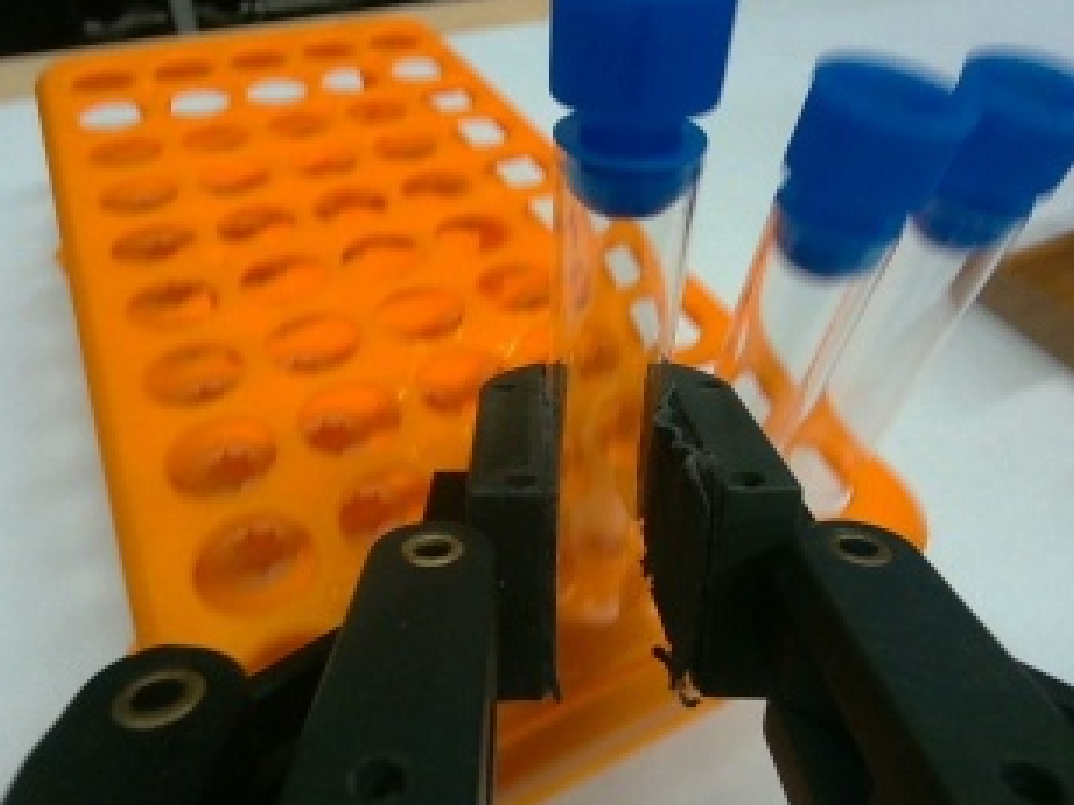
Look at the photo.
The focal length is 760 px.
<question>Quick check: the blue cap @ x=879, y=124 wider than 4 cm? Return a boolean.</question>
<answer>false</answer>
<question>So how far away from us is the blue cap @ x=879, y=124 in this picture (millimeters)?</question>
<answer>71 mm</answer>
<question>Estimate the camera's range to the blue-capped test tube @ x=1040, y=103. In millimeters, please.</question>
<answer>85 mm</answer>
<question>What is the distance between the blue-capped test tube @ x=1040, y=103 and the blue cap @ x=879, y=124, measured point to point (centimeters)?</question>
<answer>3.0 cm</answer>
